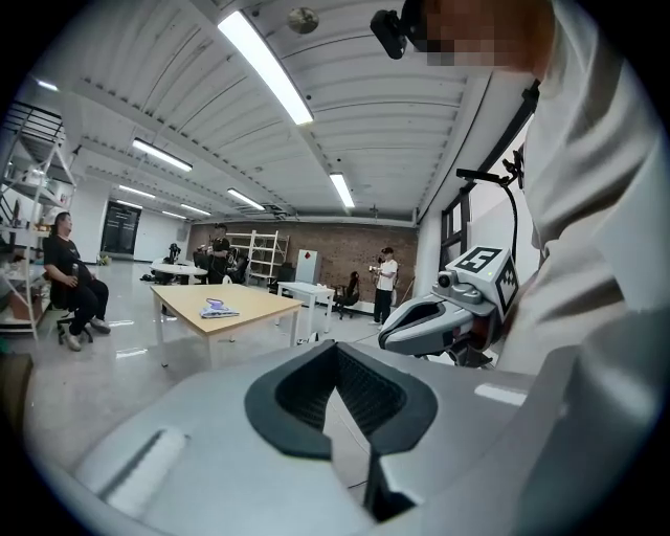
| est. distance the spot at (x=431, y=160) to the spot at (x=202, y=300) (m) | 3.29 |
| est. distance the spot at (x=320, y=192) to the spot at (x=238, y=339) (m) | 3.56 |
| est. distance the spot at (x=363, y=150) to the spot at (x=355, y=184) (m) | 1.06 |
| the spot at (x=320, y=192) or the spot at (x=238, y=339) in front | spot at (x=238, y=339) |
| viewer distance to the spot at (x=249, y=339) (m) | 1.98 |
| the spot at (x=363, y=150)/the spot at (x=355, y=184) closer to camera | spot at (x=363, y=150) |
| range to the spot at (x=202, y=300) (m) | 0.97 |
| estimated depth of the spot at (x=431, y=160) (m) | 1.96 |
